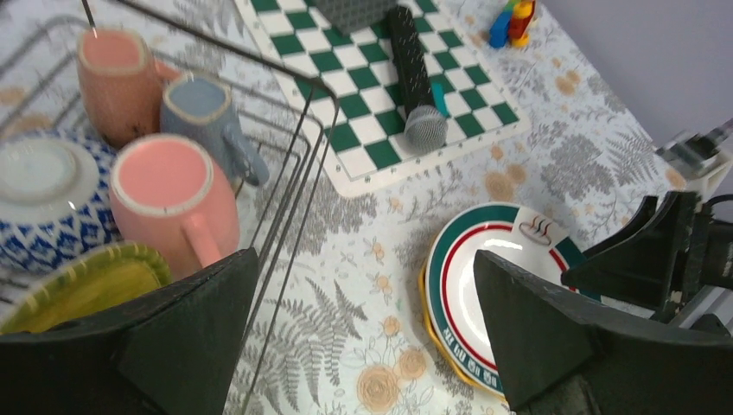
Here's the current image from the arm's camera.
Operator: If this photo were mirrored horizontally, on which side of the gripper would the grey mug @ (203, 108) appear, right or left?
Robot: Right.
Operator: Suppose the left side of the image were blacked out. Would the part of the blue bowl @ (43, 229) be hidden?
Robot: Yes.
